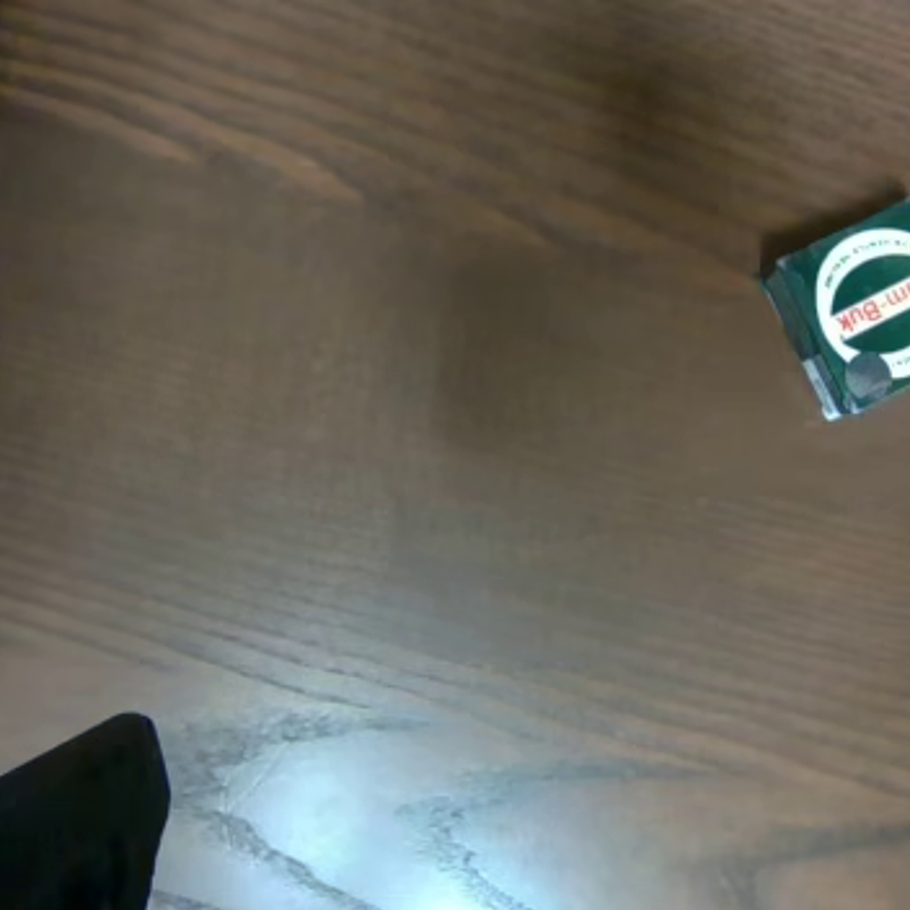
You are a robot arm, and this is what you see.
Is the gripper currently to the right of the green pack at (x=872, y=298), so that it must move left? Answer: No
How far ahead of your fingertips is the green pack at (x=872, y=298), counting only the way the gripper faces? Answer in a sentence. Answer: The green pack at (x=872, y=298) lies ahead of the gripper tips, along the gripper axis, by 23.1 centimeters.
